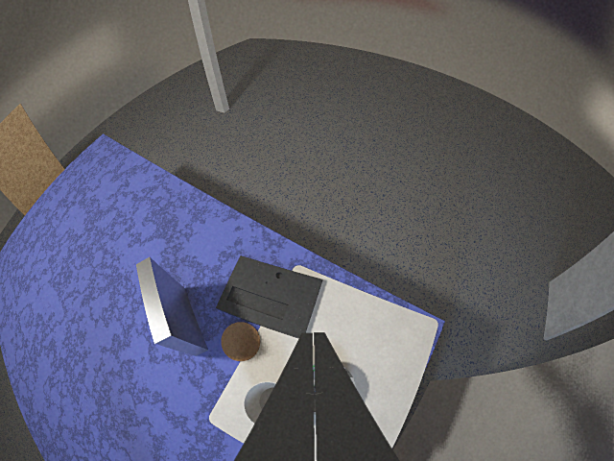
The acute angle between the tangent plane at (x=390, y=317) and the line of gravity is 90 deg.
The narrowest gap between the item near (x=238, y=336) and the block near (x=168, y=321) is 0.033 meters.
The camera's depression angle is 56 deg.
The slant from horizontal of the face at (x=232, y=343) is 0 deg.
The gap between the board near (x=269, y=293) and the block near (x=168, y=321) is 0.059 meters.
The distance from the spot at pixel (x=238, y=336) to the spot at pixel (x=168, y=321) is 0.173 meters.
